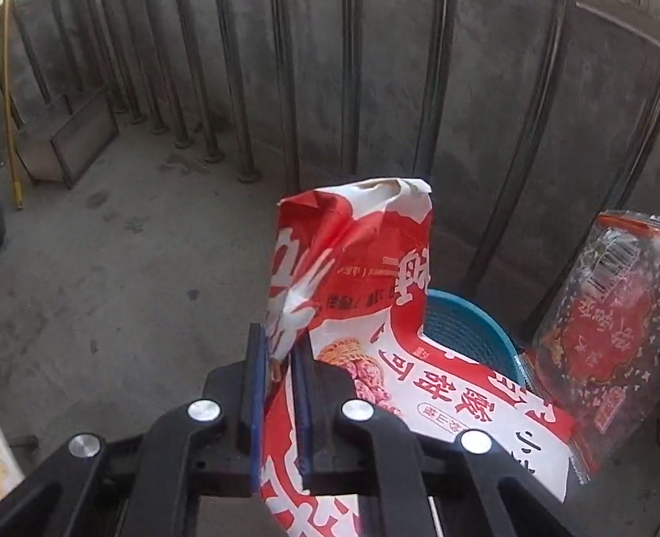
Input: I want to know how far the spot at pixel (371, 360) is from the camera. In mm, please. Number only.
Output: 164
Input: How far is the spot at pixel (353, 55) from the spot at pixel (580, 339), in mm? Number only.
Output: 480
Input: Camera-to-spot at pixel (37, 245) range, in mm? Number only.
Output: 743
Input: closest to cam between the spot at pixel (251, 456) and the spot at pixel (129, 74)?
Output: spot at pixel (251, 456)
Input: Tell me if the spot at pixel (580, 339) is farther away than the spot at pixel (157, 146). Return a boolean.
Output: false
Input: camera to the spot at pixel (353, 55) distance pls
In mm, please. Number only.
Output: 500
